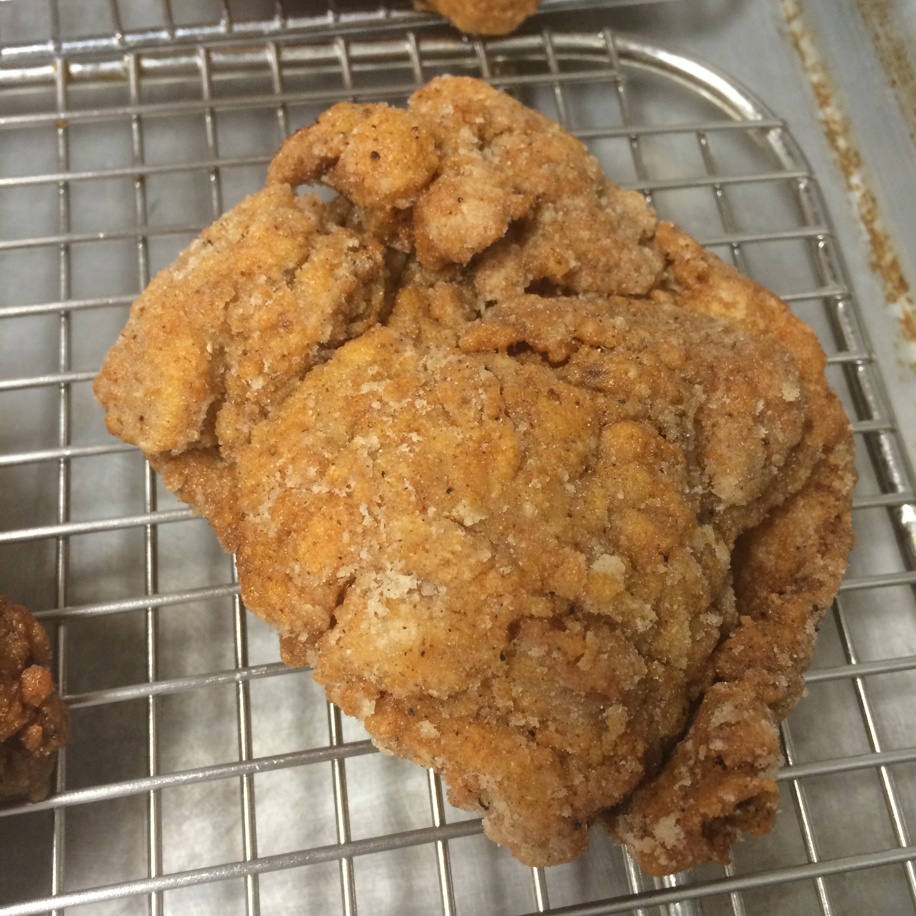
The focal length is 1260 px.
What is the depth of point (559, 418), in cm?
17.8
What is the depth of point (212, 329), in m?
0.189
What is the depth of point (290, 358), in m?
0.189
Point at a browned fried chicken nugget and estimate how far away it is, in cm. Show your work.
Position in the image: (508, 468)
Opposite edges: (272, 166), (772, 814)
Span in pixels = sqrt((772 - 272)^2 + (814 - 166)^2) = 818 px
Actual span: about 12.0 cm
Distance = focal length * actual span / span in pixels = 1260 * 12.0 / 818 = 18.5 cm
